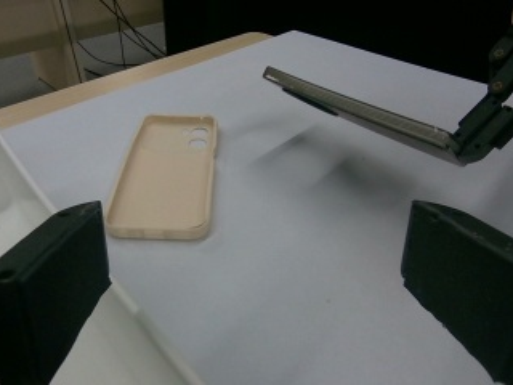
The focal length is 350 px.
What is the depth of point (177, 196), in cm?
29.8
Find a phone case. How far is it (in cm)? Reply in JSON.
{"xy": [157, 209], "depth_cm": 28.4}
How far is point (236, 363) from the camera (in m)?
0.193
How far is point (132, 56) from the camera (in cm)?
206.4
